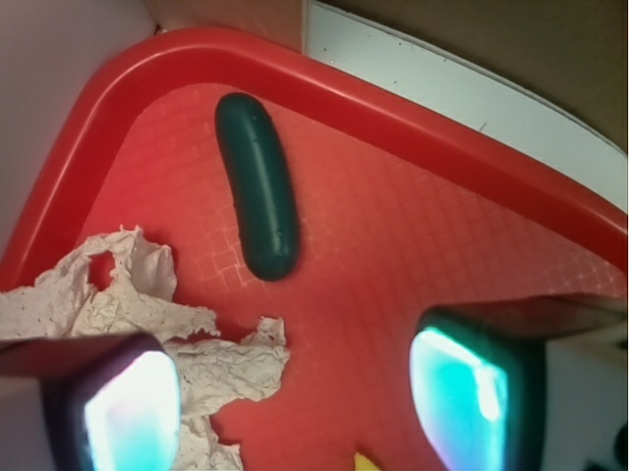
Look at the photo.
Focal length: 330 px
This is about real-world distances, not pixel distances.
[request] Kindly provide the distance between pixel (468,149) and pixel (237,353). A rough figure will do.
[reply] 13 centimetres.
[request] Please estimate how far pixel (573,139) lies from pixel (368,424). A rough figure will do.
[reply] 17 centimetres.
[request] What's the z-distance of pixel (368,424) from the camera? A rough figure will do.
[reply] 14 centimetres.
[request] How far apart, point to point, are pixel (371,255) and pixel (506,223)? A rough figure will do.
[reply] 7 centimetres.
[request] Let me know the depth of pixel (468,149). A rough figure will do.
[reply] 13 centimetres.
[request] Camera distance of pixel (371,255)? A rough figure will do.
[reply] 15 centimetres.
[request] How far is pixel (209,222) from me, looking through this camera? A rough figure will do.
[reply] 15 centimetres.
